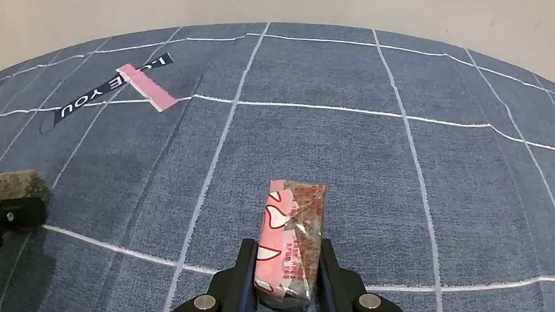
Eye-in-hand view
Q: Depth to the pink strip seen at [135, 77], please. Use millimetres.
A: about 244 mm
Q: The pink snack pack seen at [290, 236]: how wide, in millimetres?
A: about 23 mm
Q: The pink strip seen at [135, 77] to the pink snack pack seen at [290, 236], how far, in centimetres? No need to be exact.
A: about 24 cm
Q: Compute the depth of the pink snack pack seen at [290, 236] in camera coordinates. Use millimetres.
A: about 105 mm
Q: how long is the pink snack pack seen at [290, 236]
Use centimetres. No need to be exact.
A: about 5 cm
